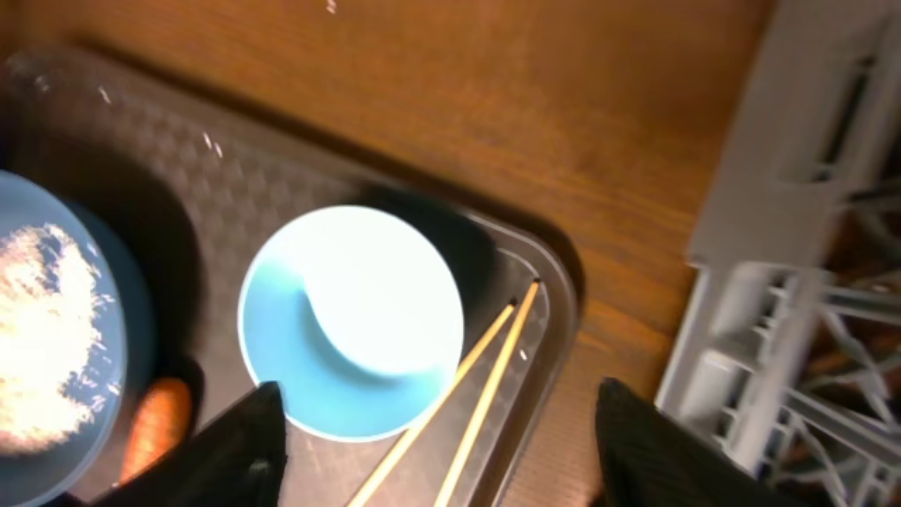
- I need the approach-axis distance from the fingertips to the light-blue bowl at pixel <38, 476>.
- 12.9 cm along the approach axis.
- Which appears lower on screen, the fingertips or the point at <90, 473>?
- The point at <90, 473> is lower in the picture.
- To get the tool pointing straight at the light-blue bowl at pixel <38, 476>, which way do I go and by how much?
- Shift 25.9 cm left and 17.9 cm down.
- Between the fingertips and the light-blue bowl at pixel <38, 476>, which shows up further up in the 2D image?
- The fingertips are further up in the 2D image.
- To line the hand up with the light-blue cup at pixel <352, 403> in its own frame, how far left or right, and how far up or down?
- You'd move 5.4 cm left and 11.5 cm down.
